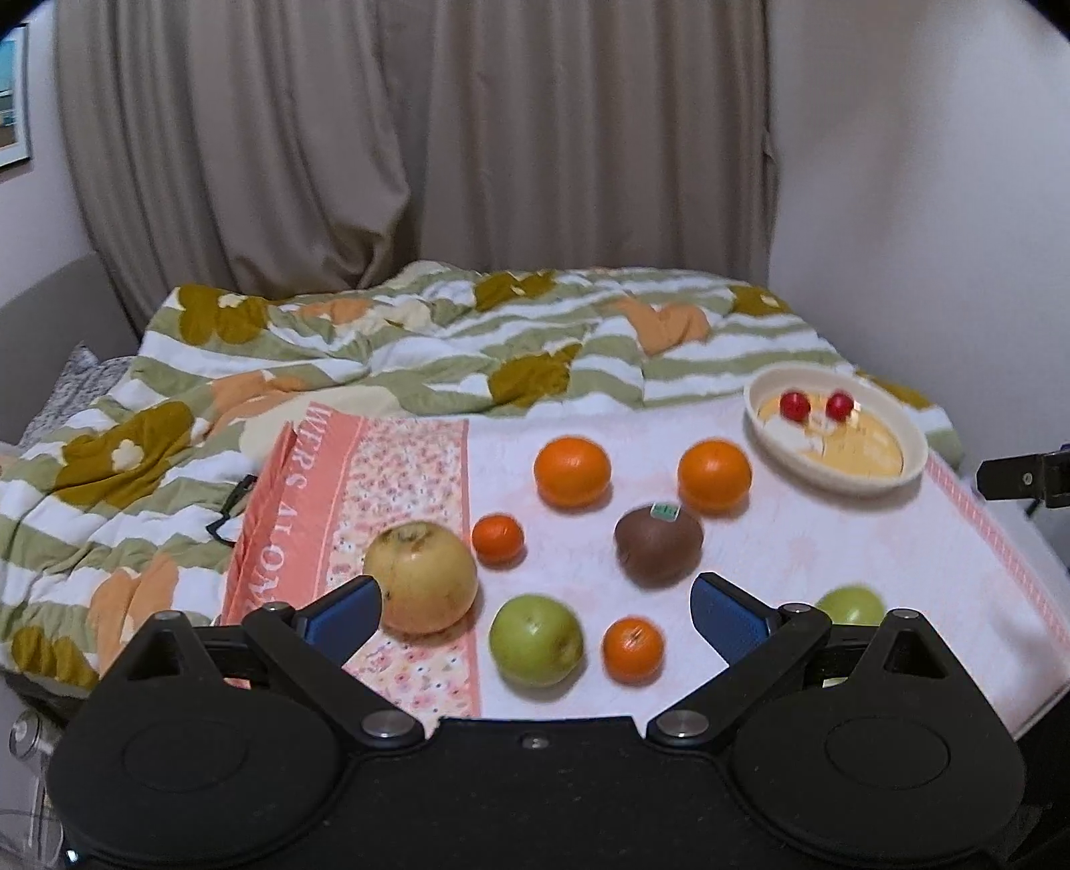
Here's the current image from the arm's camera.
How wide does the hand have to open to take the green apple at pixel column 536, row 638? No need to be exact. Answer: Roughly 51 millimetres
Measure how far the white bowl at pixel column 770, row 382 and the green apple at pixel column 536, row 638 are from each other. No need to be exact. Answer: Roughly 381 millimetres
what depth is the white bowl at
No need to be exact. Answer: Roughly 482 millimetres
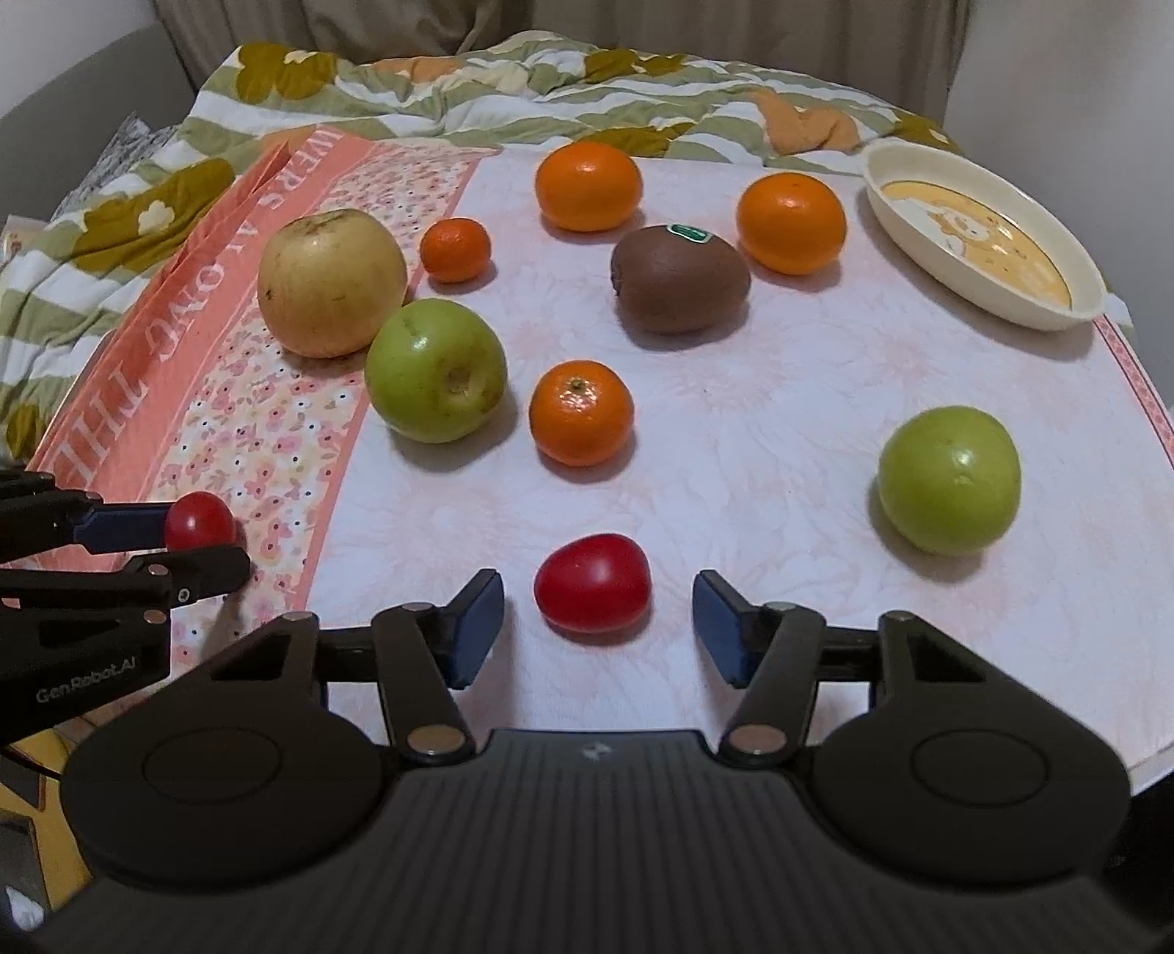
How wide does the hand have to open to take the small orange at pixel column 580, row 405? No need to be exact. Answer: Roughly 36 millimetres
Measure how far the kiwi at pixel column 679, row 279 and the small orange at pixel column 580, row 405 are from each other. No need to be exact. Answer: Roughly 75 millimetres
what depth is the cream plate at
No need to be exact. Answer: Roughly 312 millimetres
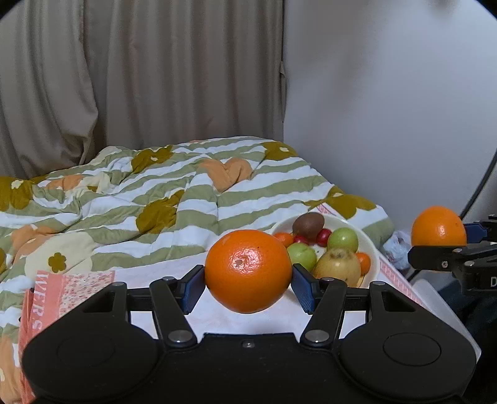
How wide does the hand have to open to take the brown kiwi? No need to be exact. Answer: Roughly 48 millimetres
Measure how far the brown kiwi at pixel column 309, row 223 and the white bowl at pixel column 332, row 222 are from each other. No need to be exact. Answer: Roughly 71 millimetres
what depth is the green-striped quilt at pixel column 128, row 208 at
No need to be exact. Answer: Roughly 737 millimetres
